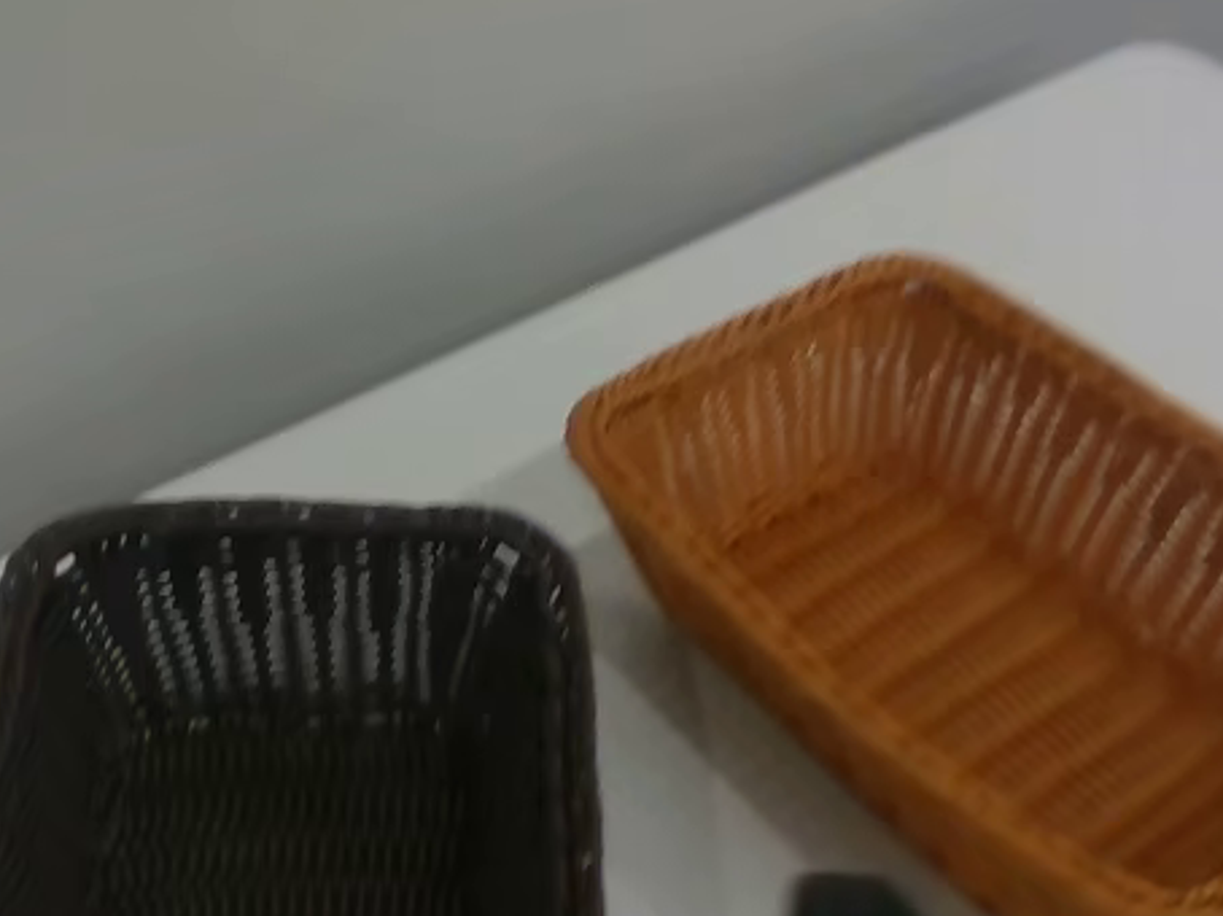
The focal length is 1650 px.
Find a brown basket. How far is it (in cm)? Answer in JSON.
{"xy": [1003, 580], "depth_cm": 68.5}
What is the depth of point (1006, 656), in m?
0.658
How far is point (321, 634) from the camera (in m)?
0.627
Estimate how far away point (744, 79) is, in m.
0.922
